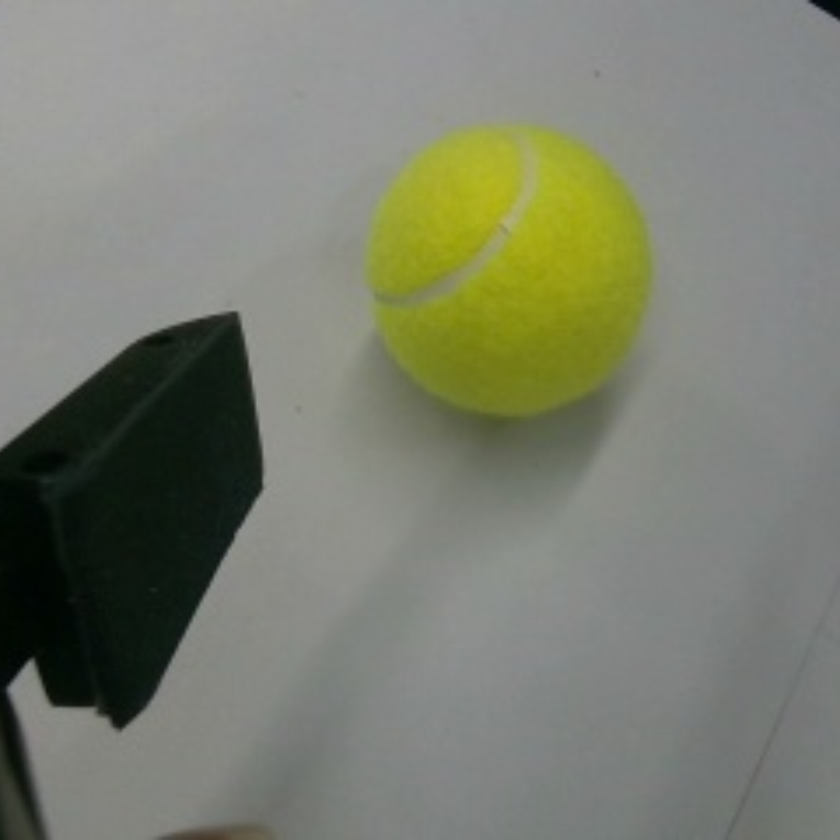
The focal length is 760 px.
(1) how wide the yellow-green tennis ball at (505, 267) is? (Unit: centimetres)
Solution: 6.1
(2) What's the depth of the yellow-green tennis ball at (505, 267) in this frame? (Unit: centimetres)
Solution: 15.0
